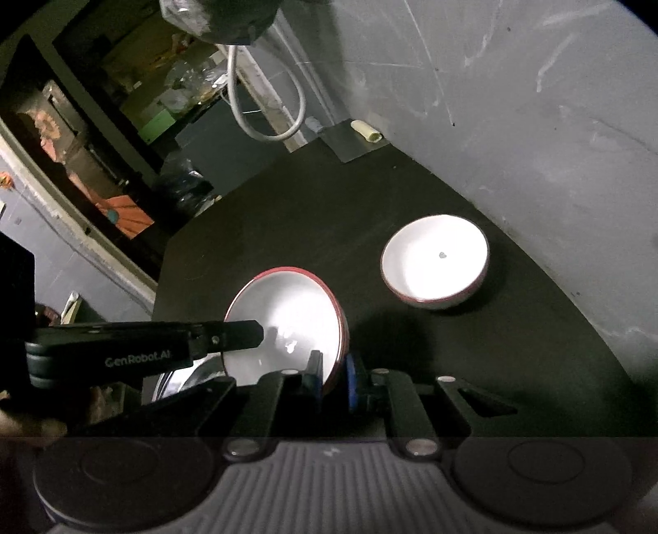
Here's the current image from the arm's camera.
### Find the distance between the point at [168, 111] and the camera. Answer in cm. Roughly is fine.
145 centimeters

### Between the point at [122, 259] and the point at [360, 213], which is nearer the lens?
the point at [360, 213]

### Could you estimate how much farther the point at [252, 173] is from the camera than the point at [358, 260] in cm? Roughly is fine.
86 centimeters

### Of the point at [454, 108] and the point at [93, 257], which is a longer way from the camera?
the point at [93, 257]

